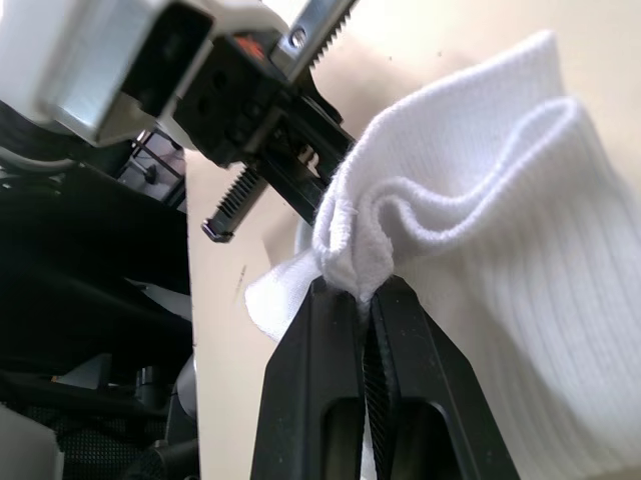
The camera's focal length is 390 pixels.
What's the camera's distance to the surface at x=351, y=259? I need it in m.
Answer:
0.080 metres
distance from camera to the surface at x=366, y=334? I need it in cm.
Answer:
7.4 centimetres
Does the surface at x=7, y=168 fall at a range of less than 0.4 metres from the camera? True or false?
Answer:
True
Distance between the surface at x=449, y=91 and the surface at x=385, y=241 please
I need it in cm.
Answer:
3.7 centimetres
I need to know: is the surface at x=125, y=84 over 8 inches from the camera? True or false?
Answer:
False
